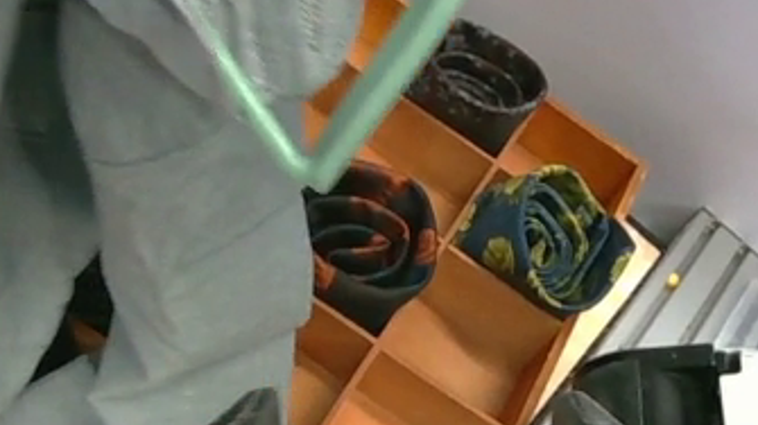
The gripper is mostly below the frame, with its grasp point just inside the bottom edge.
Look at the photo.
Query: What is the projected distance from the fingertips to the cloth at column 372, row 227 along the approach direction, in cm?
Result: That'd be 26.5 cm.
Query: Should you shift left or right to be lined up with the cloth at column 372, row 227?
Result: Looks like left.
